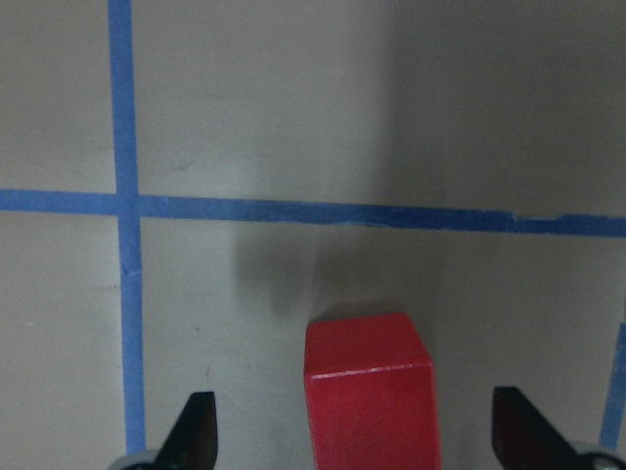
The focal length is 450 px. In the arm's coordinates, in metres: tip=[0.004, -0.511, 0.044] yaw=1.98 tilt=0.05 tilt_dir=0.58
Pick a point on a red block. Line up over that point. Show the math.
Red block: pixel (368, 366)
Going straight down, the gripper lands at: (348, 383)
Error right in the picture ≈ 0.008 m
Error up in the picture ≈ 0.006 m
Picture right, in the arm's axes = (cos(yaw), sin(yaw)) = (cos(1.98), sin(1.98)) = (-0.398, 0.917)
Picture up, in the arm's axes = (-sin(yaw), cos(yaw)) = (-0.917, -0.398)
Move = error right * picture right + error up * picture up = 0.008 * (-0.398, 0.917) + 0.006 * (-0.917, -0.398) = (-0.009, 0.005) m
Target = tip + move = (0.004, -0.511) + (-0.009, 0.005) = (-0.005, -0.506) m
Length of the move = sqrt((-0.009)^2 + 0.005^2) = 0.010 m
Already lined up (within 0.02 m)? 0.010 < 0.02, so yes
